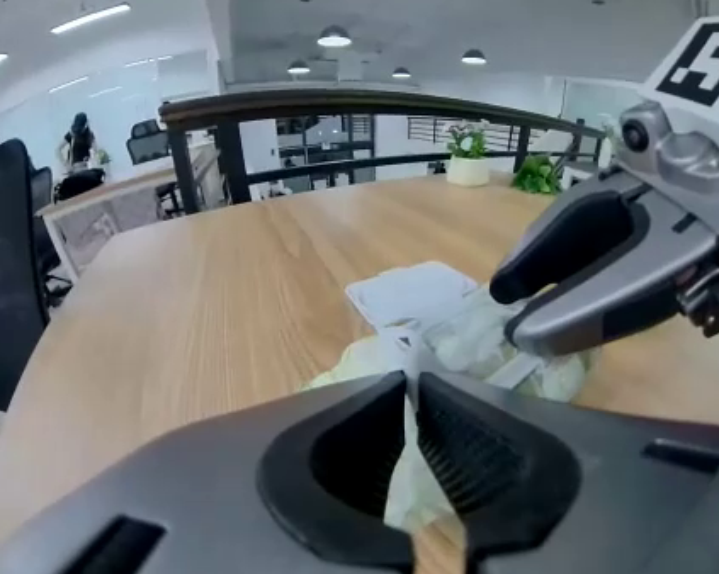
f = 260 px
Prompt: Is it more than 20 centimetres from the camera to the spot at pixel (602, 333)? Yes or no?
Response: no

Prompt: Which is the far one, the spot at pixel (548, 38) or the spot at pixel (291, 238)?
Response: the spot at pixel (548, 38)

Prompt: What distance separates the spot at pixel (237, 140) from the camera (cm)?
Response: 64.8 centimetres

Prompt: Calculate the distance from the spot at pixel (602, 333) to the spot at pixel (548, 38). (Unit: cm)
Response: 582.6 centimetres

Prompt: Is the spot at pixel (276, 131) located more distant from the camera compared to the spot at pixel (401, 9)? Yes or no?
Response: yes

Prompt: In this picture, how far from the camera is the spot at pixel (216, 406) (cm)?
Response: 18.4 centimetres

